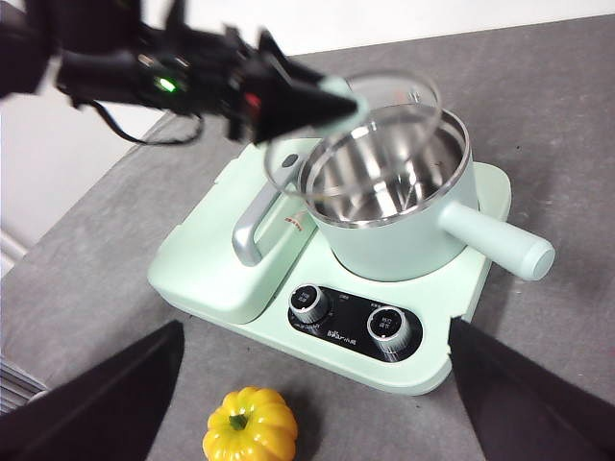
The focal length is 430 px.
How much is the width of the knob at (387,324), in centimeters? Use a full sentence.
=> The real-world width of the knob at (387,324) is close to 3.1 centimeters.
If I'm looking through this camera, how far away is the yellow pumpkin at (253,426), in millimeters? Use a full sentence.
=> The camera is separated from the yellow pumpkin at (253,426) by 367 millimeters.
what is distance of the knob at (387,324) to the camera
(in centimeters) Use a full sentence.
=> Seen from the camera, the knob at (387,324) lies at a depth of 35.4 centimeters.
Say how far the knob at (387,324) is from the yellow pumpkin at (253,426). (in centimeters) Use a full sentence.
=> A string stretched from the knob at (387,324) to the yellow pumpkin at (253,426) would measure 14.3 centimeters.
